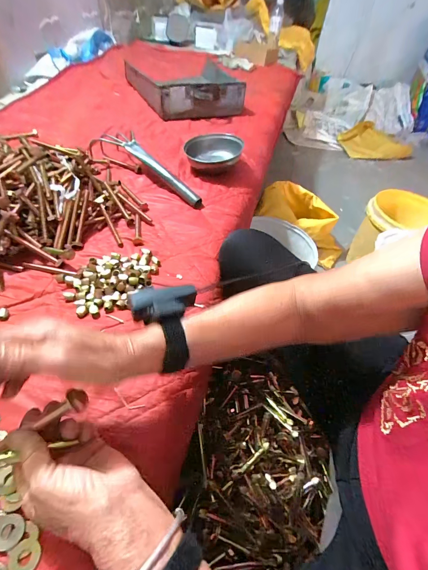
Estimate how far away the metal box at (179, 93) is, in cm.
89.6
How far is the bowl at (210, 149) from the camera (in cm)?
67.7
